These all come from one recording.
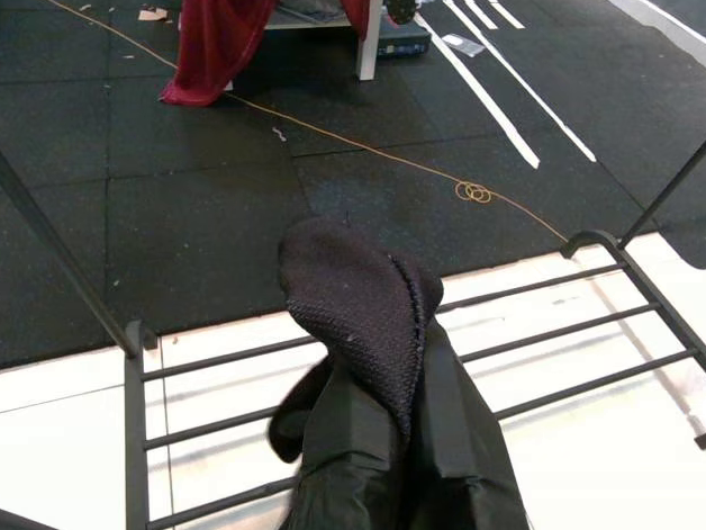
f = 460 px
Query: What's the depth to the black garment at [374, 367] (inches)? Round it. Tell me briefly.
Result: 3 inches or so.
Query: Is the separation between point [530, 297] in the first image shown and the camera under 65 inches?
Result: yes
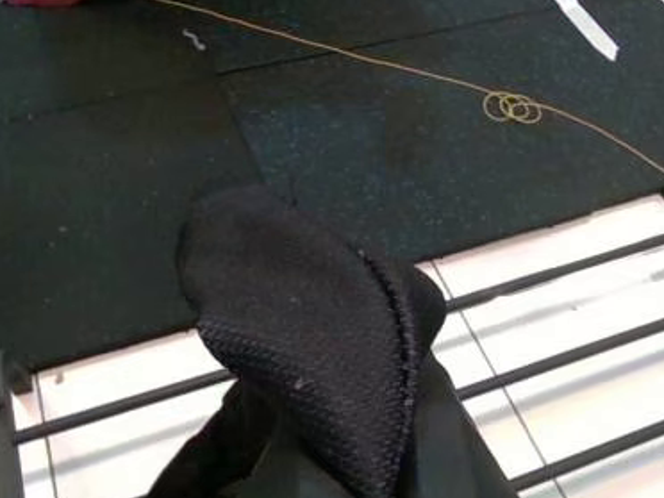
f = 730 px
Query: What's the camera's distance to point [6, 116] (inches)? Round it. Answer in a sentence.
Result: I'd say 42 inches.
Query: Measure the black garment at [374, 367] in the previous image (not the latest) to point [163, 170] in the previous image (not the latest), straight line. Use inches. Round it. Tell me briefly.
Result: Approximately 45 inches.
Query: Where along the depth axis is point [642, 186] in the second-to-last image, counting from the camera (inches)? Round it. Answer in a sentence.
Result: It's roughly 49 inches from the lens.
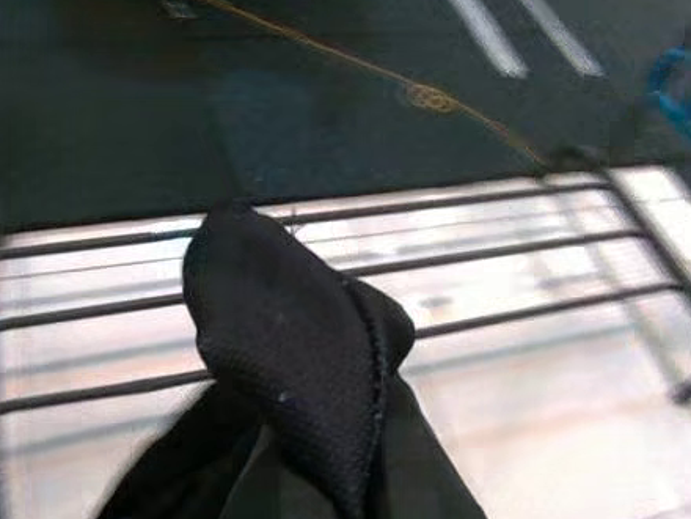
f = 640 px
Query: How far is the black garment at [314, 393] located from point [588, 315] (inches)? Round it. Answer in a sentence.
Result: That's roughly 41 inches.
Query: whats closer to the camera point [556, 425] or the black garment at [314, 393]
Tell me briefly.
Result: Looks like the black garment at [314, 393].
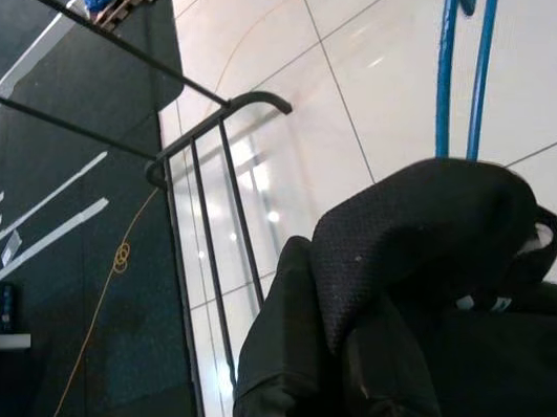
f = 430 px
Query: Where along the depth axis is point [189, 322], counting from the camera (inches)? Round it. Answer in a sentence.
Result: Point [189, 322] sits about 44 inches away.
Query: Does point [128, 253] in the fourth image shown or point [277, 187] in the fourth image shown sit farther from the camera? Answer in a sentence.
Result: Point [128, 253] in the fourth image shown sits farther back.
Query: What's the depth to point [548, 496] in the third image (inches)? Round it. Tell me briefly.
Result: Depth: 33 inches.
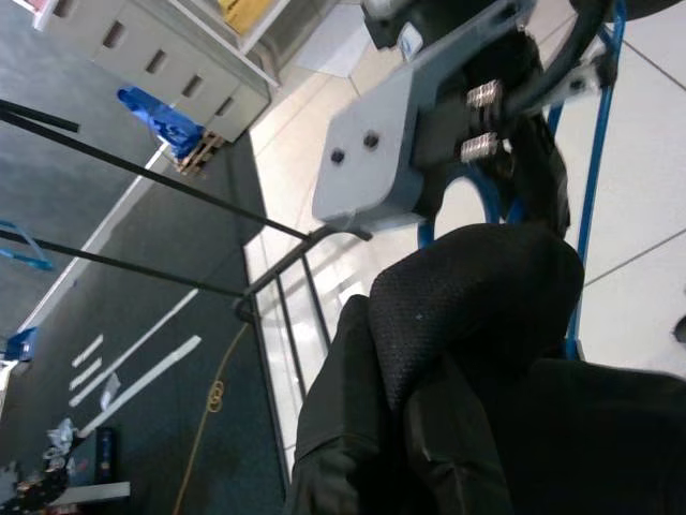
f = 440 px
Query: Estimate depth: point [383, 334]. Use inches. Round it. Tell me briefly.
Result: Approximately 3 inches.
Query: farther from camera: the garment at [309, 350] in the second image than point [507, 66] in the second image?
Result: no
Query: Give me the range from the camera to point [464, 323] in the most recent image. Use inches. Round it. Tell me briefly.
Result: Maybe 3 inches.
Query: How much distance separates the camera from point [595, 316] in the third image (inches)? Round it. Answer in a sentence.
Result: It's roughly 41 inches from the lens.
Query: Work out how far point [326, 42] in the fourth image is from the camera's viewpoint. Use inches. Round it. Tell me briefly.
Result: About 43 inches from the camera.
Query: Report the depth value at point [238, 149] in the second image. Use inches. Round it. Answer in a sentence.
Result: It's about 42 inches away.
